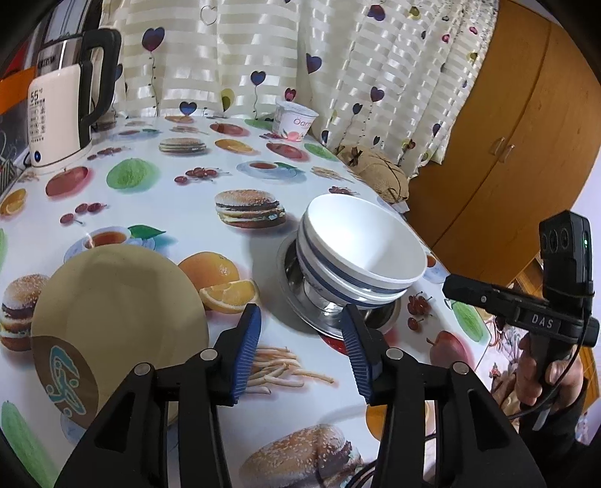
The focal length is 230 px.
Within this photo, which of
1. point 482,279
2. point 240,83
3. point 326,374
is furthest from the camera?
point 482,279

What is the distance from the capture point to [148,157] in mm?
302

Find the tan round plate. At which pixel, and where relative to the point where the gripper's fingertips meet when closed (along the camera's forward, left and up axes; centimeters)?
(117, 319), offset (-0.5, 13.3, -1.5)

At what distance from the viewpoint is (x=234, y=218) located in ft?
0.887

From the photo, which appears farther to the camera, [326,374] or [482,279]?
[482,279]

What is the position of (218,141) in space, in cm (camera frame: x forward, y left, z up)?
(41.4, 16.5, 22.7)

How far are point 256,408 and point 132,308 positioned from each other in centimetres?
11.7

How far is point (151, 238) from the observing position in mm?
207

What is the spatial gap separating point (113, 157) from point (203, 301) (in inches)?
12.70

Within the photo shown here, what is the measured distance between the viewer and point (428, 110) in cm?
74.0

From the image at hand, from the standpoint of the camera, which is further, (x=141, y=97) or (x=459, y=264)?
(x=459, y=264)

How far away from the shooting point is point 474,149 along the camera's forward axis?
0.725 meters

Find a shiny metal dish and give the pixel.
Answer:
[301, 304]

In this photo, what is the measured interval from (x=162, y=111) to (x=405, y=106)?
0.915m

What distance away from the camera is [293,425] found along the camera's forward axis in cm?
13.8

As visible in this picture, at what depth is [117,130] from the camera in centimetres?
34.2

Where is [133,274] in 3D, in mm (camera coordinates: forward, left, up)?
(146, 128, -18)

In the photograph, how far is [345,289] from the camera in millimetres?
156

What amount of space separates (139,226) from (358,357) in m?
0.247
